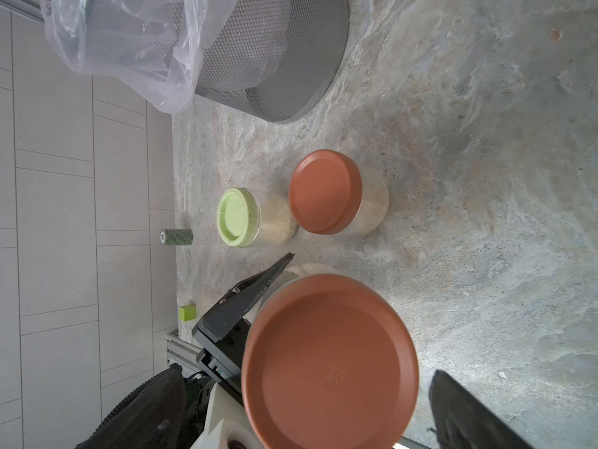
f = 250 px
Quick one: the rust-red lid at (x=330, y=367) relative to the gripper fingertips, in cm, axes x right, y down, z forward?
Answer: (1.2, 0.4, 1.8)
in camera coordinates (x right, y down, z forward), what is the position of the green-lidded jar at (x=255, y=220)? use cm.
Answer: (-6.7, -2.3, 35.3)
